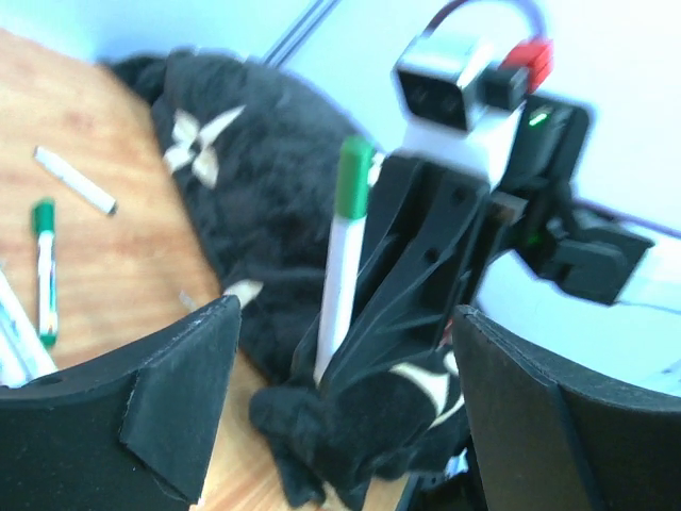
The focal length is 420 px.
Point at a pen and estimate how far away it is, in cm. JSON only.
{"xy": [346, 238], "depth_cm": 16.6}
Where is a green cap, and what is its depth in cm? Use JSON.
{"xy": [358, 153], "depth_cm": 15.2}
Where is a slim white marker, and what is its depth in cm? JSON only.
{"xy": [55, 164], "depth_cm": 39.2}
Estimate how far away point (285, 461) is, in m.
0.35
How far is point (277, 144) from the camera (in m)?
0.49
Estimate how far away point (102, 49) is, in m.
0.61
